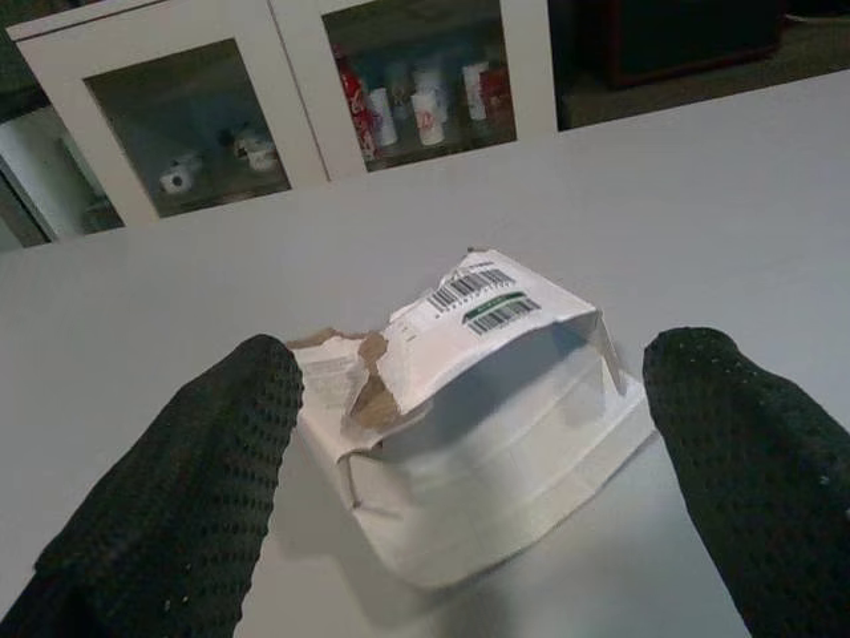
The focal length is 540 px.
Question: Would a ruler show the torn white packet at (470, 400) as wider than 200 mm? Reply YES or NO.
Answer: NO

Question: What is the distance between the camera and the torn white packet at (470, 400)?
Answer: 174 mm

